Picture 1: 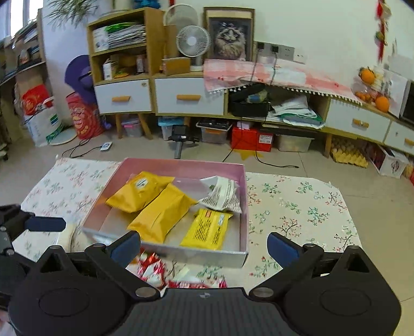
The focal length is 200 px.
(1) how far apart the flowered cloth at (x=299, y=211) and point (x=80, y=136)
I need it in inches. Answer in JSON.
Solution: {"value_in": 57.2}
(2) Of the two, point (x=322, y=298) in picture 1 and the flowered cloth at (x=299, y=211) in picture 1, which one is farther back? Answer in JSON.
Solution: {"value": "flowered cloth at (x=299, y=211) in picture 1"}
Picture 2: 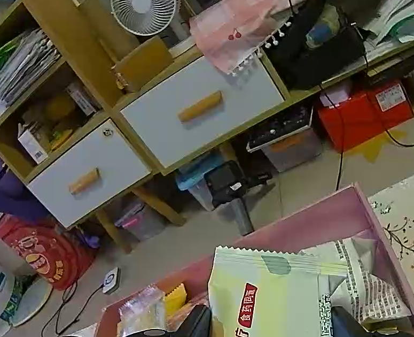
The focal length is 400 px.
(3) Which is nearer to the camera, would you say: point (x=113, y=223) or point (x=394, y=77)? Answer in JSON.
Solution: {"value": "point (x=394, y=77)"}
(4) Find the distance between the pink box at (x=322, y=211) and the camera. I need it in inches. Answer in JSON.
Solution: {"value_in": 10.8}
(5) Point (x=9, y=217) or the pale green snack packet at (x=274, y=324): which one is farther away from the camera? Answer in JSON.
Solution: {"value": "point (x=9, y=217)"}
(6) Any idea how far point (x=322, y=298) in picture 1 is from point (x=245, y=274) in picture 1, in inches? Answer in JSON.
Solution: {"value_in": 9.1}
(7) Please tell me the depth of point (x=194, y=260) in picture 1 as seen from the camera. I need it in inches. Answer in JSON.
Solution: {"value_in": 9.8}
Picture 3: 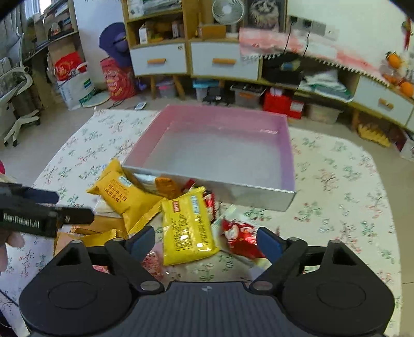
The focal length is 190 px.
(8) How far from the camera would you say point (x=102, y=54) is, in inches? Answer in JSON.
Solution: {"value_in": 45.4}
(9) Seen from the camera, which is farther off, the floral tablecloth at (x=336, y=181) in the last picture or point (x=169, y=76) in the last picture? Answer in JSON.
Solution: {"value": "point (x=169, y=76) in the last picture"}
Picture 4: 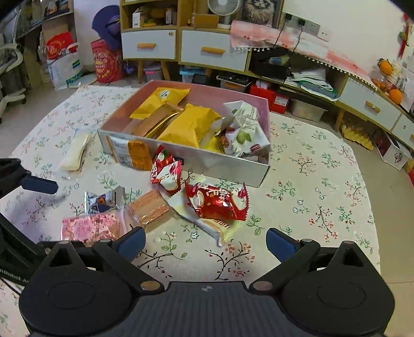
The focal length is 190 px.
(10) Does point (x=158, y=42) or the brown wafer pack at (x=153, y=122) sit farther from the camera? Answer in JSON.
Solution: {"value": "point (x=158, y=42)"}
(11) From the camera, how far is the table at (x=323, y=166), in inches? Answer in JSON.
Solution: {"value_in": 12.0}
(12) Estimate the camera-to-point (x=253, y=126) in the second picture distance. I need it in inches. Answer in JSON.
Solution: {"value_in": 39.5}
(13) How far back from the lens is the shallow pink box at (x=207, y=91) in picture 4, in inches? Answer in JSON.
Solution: {"value_in": 13.9}
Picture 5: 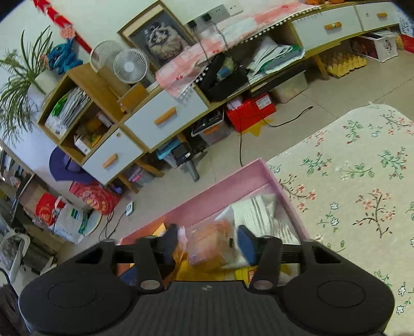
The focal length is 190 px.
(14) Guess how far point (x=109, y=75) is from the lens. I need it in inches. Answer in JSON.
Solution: {"value_in": 29.3}
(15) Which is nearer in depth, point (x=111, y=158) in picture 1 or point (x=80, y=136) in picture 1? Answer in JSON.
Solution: {"value": "point (x=111, y=158) in picture 1"}
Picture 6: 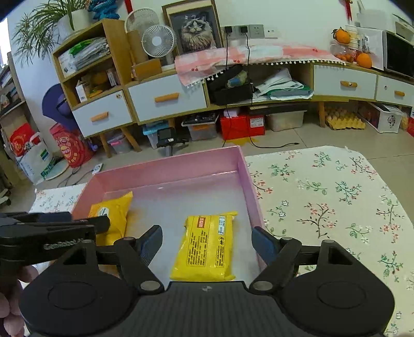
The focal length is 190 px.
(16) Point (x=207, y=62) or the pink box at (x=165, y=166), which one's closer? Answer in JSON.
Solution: {"value": "pink box at (x=165, y=166)"}
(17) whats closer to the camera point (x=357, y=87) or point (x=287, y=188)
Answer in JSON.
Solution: {"value": "point (x=287, y=188)"}
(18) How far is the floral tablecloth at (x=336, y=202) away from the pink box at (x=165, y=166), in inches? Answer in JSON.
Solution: {"value_in": 9.7}
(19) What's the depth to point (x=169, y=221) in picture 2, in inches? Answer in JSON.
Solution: {"value_in": 47.9}
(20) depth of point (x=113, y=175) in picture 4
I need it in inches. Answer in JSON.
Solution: {"value_in": 10.0}
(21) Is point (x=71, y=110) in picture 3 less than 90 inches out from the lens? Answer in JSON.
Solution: {"value": true}
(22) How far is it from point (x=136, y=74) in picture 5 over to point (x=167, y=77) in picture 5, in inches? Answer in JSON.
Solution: {"value_in": 7.2}
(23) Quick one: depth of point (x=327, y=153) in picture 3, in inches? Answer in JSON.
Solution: {"value_in": 13.2}
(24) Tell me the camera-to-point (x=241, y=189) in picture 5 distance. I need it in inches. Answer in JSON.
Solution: {"value_in": 9.4}
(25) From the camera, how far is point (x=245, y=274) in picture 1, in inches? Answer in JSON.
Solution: {"value_in": 9.7}
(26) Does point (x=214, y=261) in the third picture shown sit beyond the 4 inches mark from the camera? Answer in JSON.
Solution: {"value": true}
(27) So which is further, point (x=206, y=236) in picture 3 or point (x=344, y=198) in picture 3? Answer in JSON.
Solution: {"value": "point (x=344, y=198) in picture 3"}
